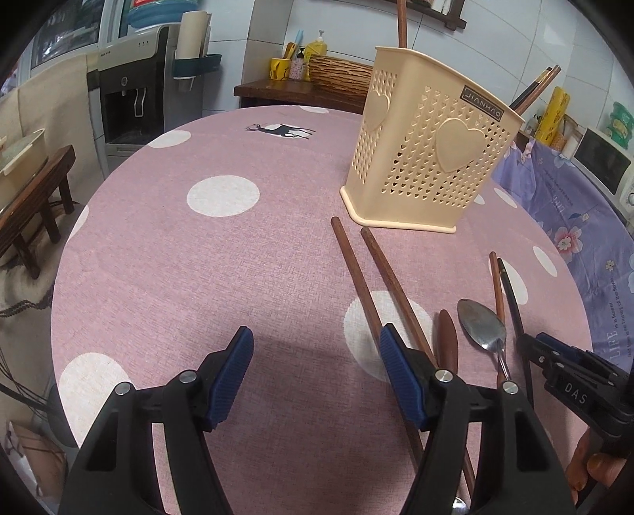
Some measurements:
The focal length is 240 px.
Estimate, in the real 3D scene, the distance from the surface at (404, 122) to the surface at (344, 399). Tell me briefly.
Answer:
I get 179 mm.
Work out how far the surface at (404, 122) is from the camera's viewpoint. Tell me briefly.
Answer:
Close to 140 mm.
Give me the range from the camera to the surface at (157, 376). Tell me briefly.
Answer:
It's roughly 100 mm from the lens.
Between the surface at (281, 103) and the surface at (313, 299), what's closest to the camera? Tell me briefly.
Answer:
That's the surface at (313, 299).
